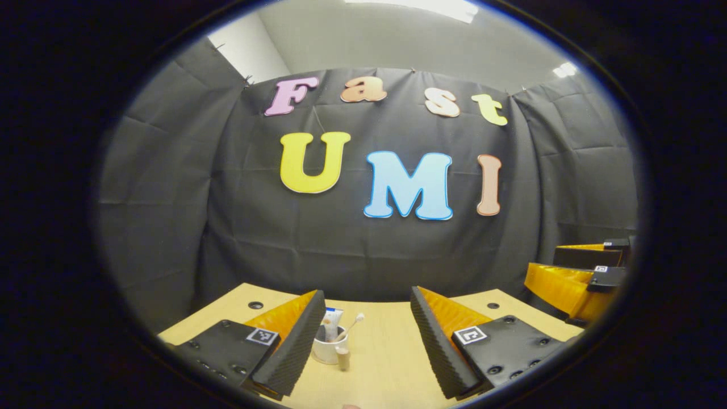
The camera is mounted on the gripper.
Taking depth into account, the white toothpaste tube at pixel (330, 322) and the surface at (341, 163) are 27.4 inches apart.
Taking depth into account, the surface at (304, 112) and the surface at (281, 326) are 39.9 inches apart.
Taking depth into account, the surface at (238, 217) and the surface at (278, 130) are 21.6 inches apart.
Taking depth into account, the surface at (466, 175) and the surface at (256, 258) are 45.0 inches apart.
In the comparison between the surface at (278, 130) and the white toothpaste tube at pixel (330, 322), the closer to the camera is the white toothpaste tube at pixel (330, 322).
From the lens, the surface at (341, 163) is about 31.0 inches away.
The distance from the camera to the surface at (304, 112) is 31.5 inches.
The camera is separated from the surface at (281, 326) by 3.1 inches.
